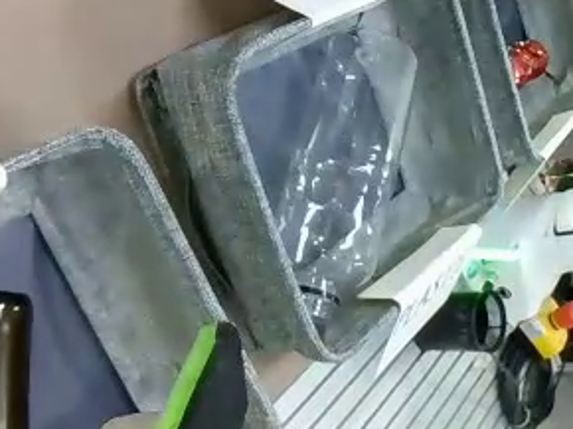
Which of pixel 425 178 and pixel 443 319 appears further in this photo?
pixel 443 319

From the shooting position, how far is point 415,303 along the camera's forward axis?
550 mm

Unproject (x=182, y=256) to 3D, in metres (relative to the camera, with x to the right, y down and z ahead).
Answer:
(-0.057, 0.023, 0.387)

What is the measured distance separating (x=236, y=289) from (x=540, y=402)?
2.598 ft

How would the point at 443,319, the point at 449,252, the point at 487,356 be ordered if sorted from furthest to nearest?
1. the point at 487,356
2. the point at 443,319
3. the point at 449,252

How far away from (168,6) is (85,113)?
108 millimetres

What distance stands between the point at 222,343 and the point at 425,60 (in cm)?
54.7

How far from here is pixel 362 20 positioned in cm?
63.2

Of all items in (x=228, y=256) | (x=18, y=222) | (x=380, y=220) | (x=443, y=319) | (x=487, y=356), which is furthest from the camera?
(x=487, y=356)

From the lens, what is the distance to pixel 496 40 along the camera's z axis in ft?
2.110

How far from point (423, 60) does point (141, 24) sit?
0.271 m

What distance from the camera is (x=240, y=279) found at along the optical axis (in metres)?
0.482

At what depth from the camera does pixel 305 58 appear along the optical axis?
1.948 ft

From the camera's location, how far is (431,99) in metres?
0.647

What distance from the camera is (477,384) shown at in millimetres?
1006

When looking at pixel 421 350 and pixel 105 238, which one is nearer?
pixel 105 238

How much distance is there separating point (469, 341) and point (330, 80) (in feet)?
1.378

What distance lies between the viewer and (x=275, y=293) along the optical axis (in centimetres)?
46.3

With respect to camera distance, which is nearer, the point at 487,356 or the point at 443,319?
the point at 443,319

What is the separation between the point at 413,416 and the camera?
2.948ft

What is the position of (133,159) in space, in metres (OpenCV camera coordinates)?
(-0.081, -0.028, 0.371)

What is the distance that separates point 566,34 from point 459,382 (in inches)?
19.80

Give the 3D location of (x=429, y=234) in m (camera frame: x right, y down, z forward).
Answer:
(0.127, 0.018, 0.628)
